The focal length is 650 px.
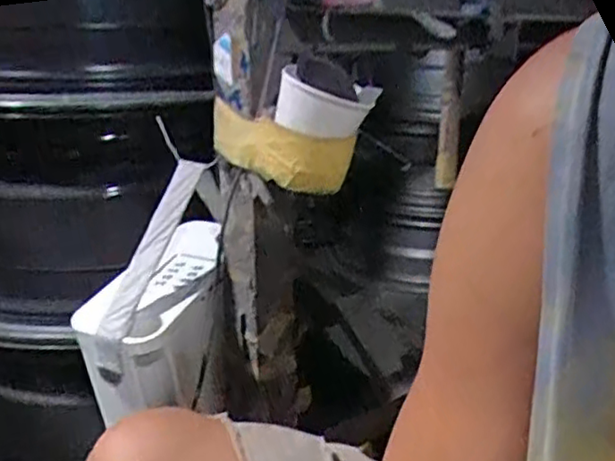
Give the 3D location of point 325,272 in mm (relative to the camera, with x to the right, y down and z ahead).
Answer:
(32, 72, 1130)

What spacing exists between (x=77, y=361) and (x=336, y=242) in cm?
46.6

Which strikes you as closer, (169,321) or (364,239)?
(169,321)

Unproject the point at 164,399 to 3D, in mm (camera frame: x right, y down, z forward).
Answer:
(-141, 167, 645)

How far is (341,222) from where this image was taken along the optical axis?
107.7 centimetres

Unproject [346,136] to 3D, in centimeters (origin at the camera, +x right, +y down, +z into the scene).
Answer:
(3.3, -8.0, 55.1)

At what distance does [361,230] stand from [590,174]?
923 millimetres

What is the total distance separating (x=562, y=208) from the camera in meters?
0.21

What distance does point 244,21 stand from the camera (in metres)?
0.57

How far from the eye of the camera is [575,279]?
0.22 m

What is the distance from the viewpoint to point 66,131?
74.6 centimetres

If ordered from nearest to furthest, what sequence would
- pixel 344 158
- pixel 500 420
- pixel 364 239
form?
pixel 500 420 < pixel 344 158 < pixel 364 239

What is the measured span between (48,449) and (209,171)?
50.6 cm

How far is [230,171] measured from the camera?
0.60 meters

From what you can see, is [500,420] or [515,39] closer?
[500,420]

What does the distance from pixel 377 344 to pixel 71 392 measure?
63.2 cm

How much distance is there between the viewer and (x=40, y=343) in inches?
31.76

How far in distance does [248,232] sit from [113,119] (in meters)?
0.25

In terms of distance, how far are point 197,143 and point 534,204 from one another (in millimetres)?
620

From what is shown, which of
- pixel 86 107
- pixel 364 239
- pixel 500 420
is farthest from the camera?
pixel 364 239

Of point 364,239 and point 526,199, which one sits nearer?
point 526,199

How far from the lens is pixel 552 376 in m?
0.23

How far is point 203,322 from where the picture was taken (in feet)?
2.07
